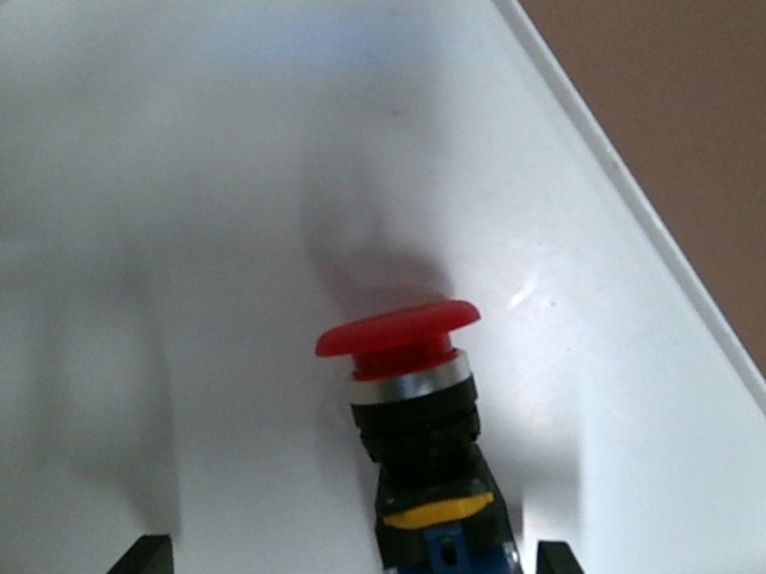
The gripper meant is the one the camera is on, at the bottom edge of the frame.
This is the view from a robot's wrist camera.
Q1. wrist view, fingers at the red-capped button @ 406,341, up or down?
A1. up

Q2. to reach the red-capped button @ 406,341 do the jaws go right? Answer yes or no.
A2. yes

